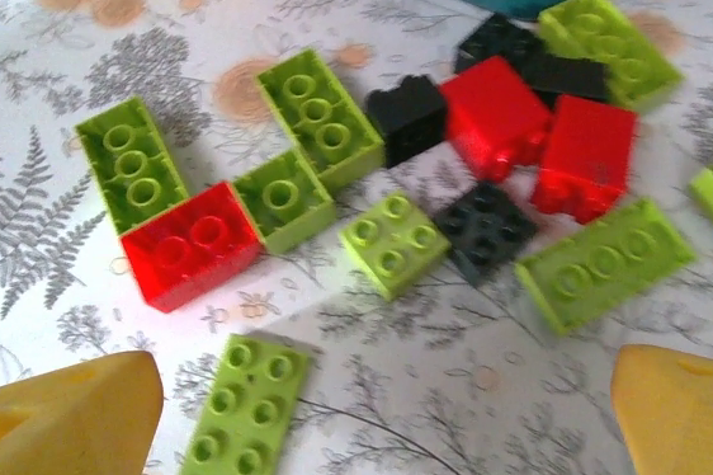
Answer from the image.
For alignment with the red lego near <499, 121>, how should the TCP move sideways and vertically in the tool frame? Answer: Right: 4.8 cm / up: 1.0 cm
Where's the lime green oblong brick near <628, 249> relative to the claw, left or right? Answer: Right
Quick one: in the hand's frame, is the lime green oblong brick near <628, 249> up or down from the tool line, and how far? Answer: Down: 3.5 cm
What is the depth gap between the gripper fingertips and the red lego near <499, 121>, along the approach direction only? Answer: Approximately 12.5 cm
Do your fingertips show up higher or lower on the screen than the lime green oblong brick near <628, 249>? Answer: Lower
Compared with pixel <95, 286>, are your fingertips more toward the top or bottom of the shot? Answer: Bottom
